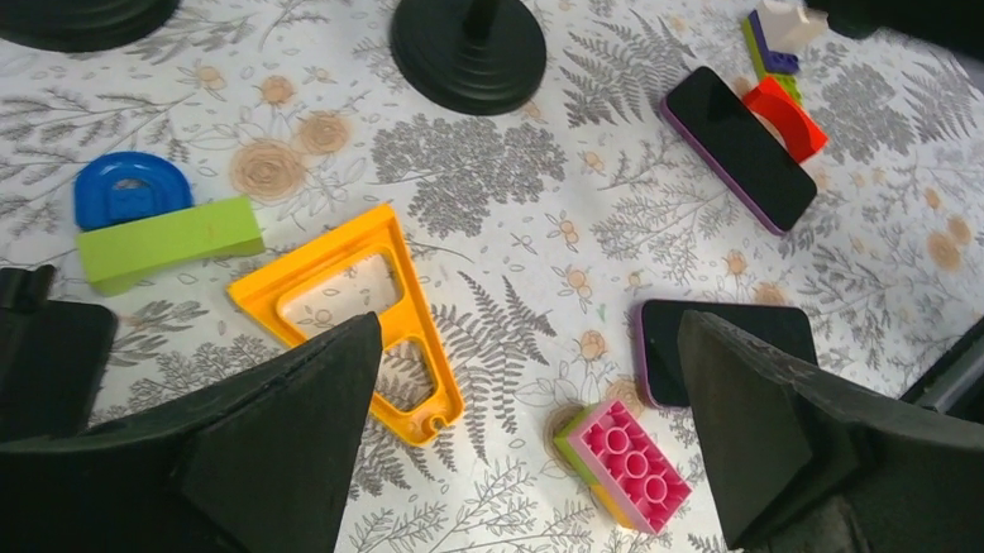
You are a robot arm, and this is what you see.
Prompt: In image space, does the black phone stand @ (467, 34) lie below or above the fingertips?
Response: Above

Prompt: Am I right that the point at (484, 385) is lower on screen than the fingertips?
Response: Yes

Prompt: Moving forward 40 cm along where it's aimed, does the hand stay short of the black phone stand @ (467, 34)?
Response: No

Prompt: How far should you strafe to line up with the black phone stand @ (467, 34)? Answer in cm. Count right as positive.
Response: -4.7

